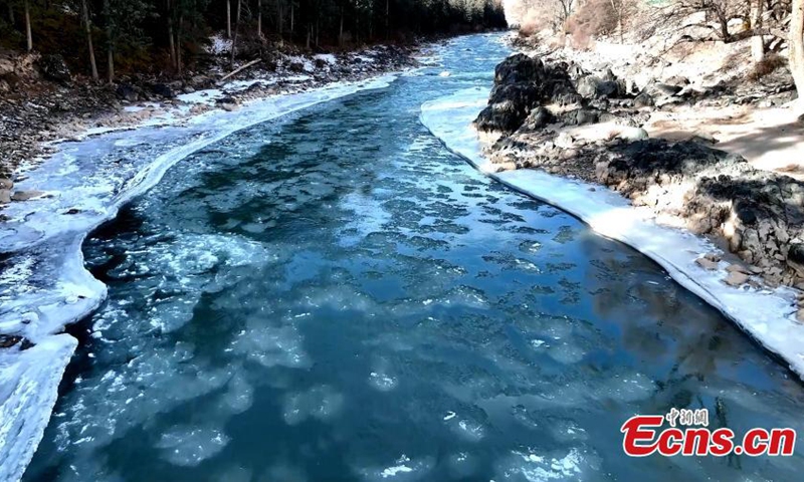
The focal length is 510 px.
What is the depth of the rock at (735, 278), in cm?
731.2
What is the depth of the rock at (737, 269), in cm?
755.3
